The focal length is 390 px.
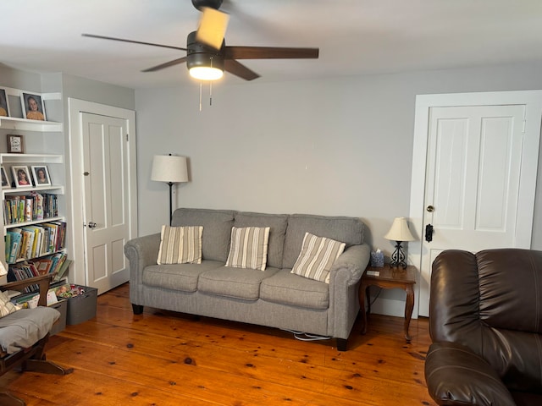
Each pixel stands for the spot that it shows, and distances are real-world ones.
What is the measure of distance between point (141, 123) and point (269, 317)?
2743mm

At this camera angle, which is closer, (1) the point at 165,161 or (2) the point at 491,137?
(2) the point at 491,137

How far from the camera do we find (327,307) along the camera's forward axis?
3055 millimetres

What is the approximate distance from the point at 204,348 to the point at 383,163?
89.6 inches

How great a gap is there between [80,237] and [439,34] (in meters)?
3.59

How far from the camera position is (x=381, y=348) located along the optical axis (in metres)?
3.15

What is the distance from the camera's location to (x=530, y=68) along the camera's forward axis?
127 inches

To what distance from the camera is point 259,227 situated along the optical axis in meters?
3.87

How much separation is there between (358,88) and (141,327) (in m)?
2.96

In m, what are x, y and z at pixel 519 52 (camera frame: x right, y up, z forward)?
(1.85, 1.12, 2.93)

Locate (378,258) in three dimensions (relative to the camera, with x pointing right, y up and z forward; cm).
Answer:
(98, -51, 358)

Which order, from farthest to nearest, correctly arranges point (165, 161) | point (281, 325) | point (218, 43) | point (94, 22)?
point (165, 161), point (281, 325), point (94, 22), point (218, 43)

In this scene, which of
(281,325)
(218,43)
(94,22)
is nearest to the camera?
(218,43)

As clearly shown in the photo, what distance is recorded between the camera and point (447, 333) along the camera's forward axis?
1.90 meters

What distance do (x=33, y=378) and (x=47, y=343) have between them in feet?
1.79

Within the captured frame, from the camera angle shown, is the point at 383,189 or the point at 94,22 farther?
the point at 383,189

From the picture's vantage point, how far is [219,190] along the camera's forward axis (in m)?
4.31

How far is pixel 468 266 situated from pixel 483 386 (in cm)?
69

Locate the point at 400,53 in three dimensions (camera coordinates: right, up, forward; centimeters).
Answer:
(97, 112, 295)

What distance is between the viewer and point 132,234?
4.66 metres

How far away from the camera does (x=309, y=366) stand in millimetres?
2848

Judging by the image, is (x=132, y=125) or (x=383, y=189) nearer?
(x=383, y=189)

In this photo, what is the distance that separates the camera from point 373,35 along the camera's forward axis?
251 cm
